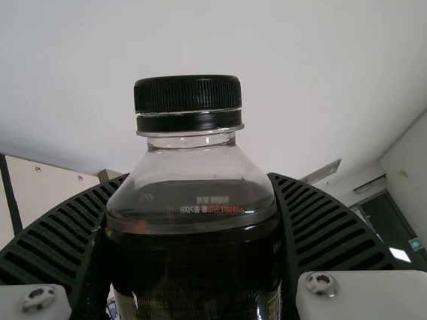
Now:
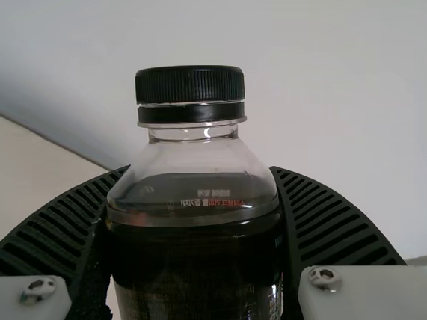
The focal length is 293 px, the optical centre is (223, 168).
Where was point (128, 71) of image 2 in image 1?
out of view
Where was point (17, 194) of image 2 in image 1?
out of view
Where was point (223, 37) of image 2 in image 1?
out of view
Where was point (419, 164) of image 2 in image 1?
[266, 56]
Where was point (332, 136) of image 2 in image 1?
[161, 29]
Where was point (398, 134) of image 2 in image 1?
[231, 20]
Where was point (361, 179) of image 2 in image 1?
hidden
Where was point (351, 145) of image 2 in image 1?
[187, 39]
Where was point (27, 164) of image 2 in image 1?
out of view
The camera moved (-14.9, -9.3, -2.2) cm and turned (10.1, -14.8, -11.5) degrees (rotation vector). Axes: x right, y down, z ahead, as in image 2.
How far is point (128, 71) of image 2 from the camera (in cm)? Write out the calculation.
Same point in image 1: out of view, so can't triangulate
Depth by eye ≈ 43.2 cm
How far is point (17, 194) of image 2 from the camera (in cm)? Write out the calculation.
Same point in image 1: out of view, so can't triangulate
Depth by eye ≈ 41.5 cm
